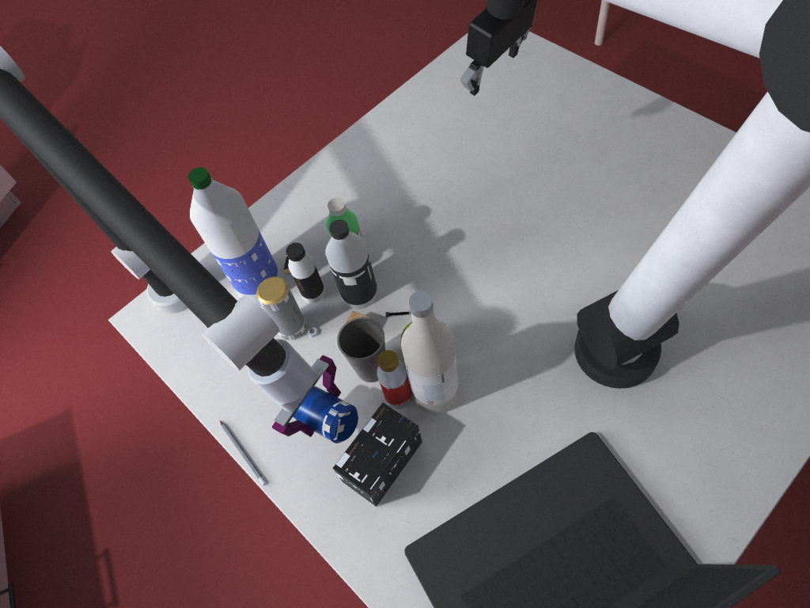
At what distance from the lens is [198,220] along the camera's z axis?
1000 millimetres

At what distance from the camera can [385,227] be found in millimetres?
1262

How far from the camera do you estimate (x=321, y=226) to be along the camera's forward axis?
4.204ft

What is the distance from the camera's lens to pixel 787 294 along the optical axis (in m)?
1.099

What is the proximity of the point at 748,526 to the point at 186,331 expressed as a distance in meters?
0.968

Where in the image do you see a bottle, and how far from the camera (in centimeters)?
(429, 358), 88.9 centimeters

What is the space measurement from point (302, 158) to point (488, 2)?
1401 millimetres

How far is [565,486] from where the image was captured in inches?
38.06

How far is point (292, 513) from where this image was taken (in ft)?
3.288

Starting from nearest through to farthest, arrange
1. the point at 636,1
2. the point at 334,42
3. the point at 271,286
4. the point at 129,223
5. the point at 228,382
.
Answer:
the point at 636,1 < the point at 129,223 < the point at 271,286 < the point at 228,382 < the point at 334,42

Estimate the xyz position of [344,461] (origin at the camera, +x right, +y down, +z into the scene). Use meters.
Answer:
(-0.089, 0.231, 0.954)

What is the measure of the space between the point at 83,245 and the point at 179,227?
1.050 feet

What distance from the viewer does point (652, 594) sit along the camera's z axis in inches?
34.75

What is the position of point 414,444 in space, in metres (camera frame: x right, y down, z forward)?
(0.014, 0.217, 1.002)

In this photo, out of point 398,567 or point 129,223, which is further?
point 398,567

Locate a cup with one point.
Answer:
(362,344)

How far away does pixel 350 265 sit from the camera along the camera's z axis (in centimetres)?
105.5

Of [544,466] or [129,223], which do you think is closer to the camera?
[129,223]

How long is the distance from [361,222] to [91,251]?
4.088 feet
